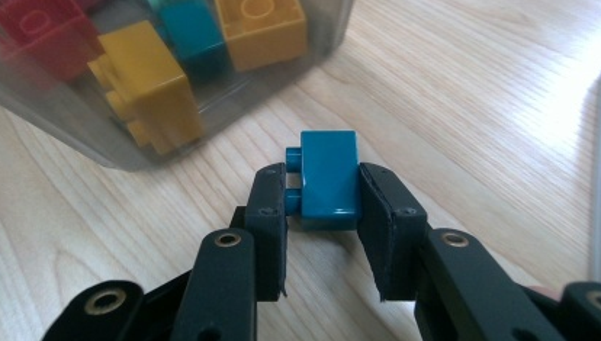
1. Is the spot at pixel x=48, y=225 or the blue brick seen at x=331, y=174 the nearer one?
the blue brick seen at x=331, y=174
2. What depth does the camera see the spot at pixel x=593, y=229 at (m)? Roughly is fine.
~0.11 meters
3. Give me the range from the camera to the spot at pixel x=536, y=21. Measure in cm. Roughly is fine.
~16 centimeters
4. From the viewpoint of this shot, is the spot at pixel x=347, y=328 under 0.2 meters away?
yes
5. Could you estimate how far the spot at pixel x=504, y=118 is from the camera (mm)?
~133 millimeters
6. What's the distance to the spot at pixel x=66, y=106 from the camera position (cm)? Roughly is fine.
~8 centimeters
